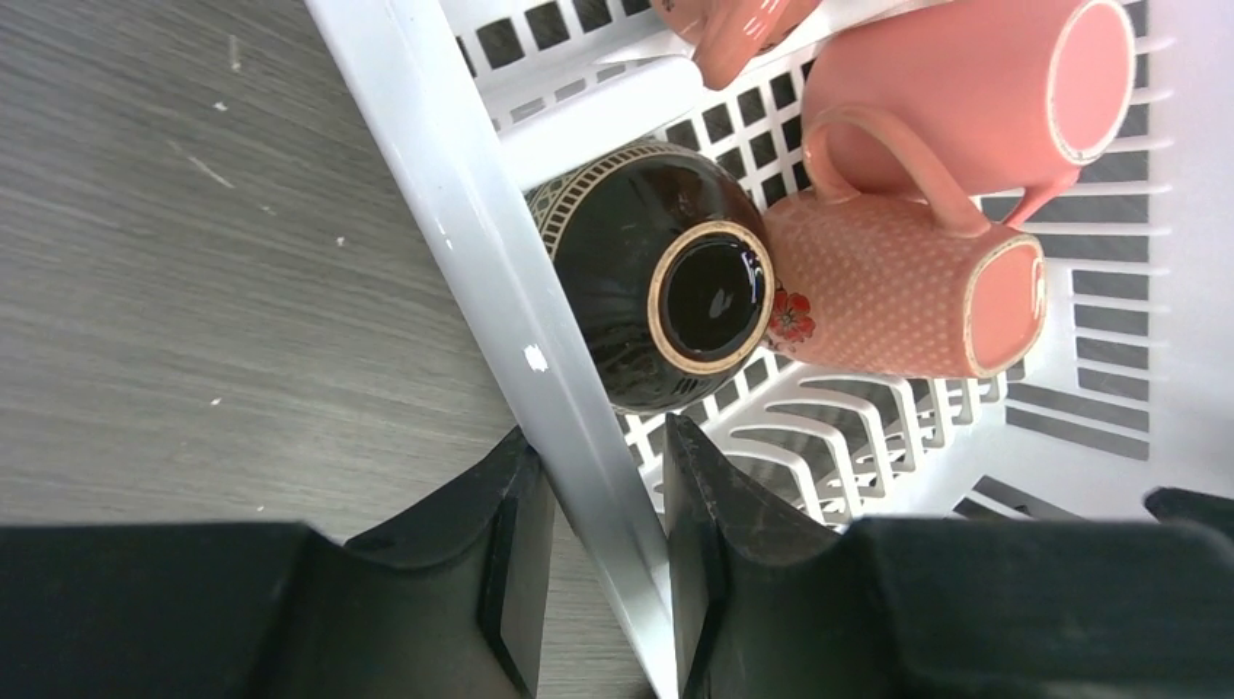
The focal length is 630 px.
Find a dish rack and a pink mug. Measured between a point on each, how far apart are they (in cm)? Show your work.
Dish rack: pixel (502, 86), depth ~ 22.2 cm
Pink mug: pixel (910, 294), depth ~ 22.1 cm
Difference across the image ~ 16.2 cm
Depth difference = 22.2 - 22.1 = 0.1 cm
Distance = sqrt(difference across the image**2 + depth difference**2) = sqrt(16.2**2 + 0.1**2) = 16.2 cm
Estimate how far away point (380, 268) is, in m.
0.241
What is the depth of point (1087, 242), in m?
0.302
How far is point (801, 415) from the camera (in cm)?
33.2
